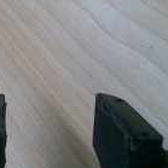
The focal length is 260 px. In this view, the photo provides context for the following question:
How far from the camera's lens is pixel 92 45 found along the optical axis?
153 millimetres

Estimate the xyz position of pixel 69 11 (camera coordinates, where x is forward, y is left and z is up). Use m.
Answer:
(0.159, 0.009, 0.043)

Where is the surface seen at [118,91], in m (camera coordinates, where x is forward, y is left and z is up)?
(0.144, -0.017, -0.004)

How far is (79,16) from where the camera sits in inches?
6.23

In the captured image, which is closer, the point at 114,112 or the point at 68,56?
the point at 114,112

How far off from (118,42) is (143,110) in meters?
0.039

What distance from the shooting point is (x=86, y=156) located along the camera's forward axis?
0.438 feet

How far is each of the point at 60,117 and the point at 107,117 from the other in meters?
0.055

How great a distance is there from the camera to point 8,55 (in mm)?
151

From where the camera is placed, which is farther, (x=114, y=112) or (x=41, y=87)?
(x=41, y=87)

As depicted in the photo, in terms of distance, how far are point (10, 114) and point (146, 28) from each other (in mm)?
89

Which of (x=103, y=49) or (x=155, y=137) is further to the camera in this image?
(x=103, y=49)

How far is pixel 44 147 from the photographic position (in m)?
0.134

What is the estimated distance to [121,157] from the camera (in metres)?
0.078

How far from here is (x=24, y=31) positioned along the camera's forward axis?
15.5 centimetres

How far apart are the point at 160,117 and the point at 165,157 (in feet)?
0.228

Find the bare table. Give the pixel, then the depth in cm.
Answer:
[136, 24], 15.6 cm

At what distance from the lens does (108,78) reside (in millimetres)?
147
